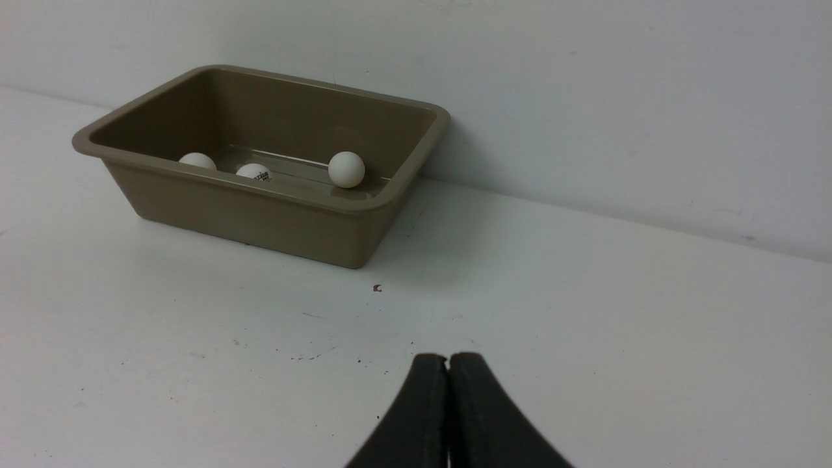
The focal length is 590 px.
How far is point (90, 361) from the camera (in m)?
0.442
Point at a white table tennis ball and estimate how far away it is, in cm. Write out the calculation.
Pixel: (345, 163)
Edges: (346, 151), (346, 188)
Span in pixels = 188 - 151 = 37 px
Actual span ≈ 3.9 cm
Distance = focal length × actual span / span in pixels = 590 × 3.9 / 37 = 62.2 cm
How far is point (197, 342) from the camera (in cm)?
46.4
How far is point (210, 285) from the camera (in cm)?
51.9
